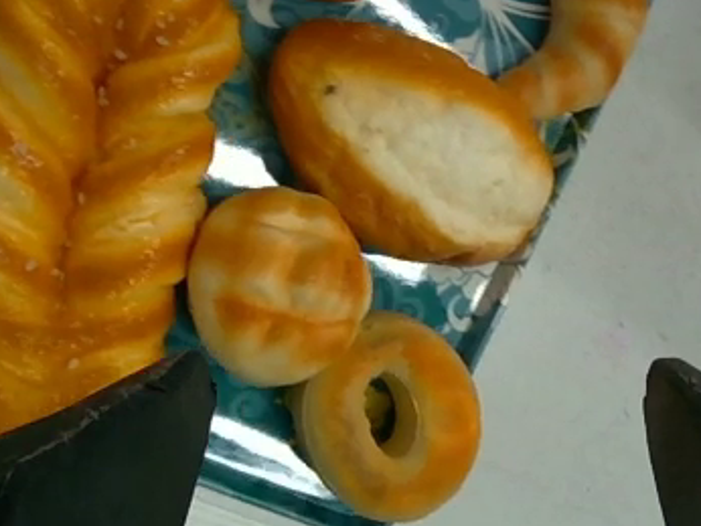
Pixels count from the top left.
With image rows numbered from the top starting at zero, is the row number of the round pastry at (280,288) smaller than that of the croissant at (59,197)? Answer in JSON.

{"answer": "no"}

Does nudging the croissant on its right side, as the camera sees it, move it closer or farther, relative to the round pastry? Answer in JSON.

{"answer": "farther"}

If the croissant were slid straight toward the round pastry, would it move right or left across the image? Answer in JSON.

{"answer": "right"}

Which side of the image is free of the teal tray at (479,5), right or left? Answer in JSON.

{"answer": "left"}

